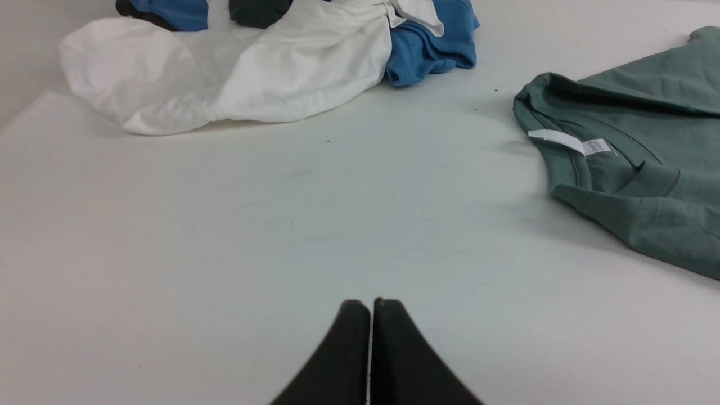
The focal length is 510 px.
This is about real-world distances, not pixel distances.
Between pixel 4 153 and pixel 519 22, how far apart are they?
559mm

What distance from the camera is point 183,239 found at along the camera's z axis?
0.331 metres

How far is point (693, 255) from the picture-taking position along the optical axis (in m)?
0.318

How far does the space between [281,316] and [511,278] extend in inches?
5.53

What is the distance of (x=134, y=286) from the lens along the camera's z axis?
0.300 metres

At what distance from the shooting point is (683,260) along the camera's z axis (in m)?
0.320

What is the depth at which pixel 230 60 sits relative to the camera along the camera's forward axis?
463 mm

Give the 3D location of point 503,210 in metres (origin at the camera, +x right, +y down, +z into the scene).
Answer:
(0.101, 0.001, 0.361)

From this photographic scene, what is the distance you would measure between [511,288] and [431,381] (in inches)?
9.47

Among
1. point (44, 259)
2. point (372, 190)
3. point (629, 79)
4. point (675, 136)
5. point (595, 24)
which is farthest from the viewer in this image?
point (595, 24)

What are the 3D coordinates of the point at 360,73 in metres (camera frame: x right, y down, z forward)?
(-0.002, -0.127, 0.475)

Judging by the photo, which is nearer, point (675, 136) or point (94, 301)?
point (94, 301)

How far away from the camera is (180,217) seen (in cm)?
34.6

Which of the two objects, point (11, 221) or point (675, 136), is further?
point (675, 136)

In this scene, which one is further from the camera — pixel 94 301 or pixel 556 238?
pixel 556 238

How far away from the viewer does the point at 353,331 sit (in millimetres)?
97

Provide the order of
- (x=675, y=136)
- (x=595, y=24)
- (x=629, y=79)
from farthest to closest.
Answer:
(x=595, y=24) → (x=629, y=79) → (x=675, y=136)

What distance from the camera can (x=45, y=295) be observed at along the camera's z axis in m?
0.294

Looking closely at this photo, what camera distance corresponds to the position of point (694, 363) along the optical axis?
27.0 centimetres

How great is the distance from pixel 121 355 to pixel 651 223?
32.8 cm

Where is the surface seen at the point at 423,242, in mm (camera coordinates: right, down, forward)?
(40, 22, 334)

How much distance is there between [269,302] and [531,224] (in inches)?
7.28

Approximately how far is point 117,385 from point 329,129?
0.257m
